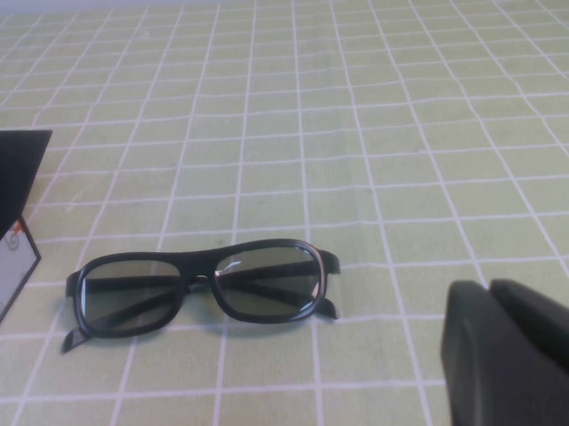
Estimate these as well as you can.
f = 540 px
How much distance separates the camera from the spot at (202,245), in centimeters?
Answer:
about 35.6 cm
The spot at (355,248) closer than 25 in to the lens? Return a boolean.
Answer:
true
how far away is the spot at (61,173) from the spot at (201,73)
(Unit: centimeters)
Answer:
about 19.8 cm
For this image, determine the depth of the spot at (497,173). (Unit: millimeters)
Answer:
about 390 mm
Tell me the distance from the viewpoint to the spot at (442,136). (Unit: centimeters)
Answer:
about 43.5 cm
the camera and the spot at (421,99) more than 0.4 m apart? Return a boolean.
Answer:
true
